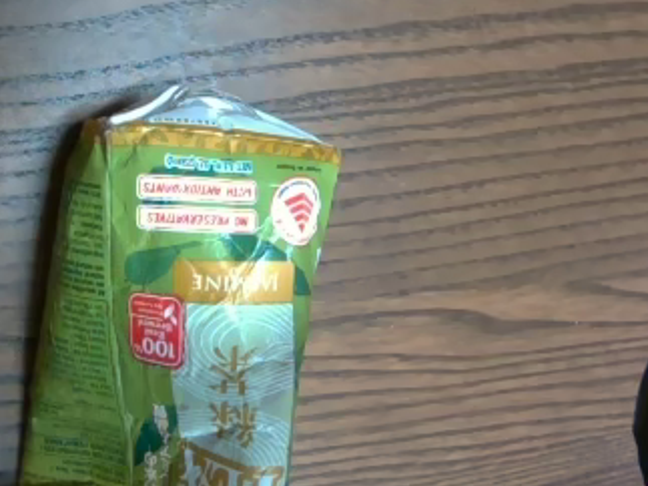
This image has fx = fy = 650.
[INFO] the green packet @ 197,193 L-R distance from jaws (millimeters; positive means right): -17
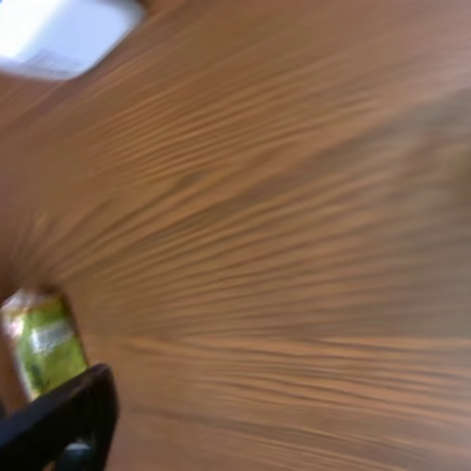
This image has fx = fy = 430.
[INFO] the green packet @ 35,321 L-R distance from jaws (millimeters; count right as positive): -245
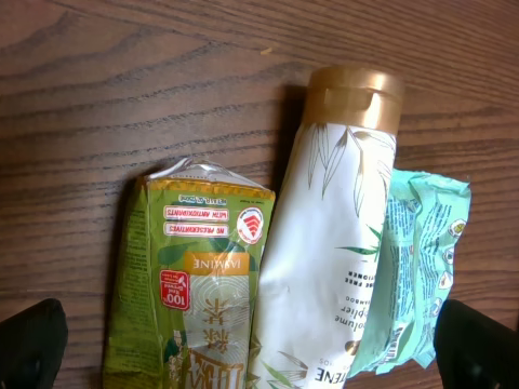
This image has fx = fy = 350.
[INFO] the green packet @ 429,199 L-R distance from jaws (millimeters; positive means right): 109
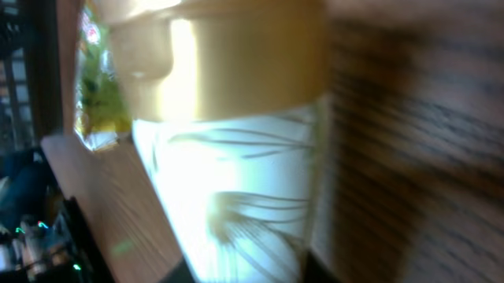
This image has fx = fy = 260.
[INFO] the green packet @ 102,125 L-R distance from jaws (millimeters; use signs: + is right): -138
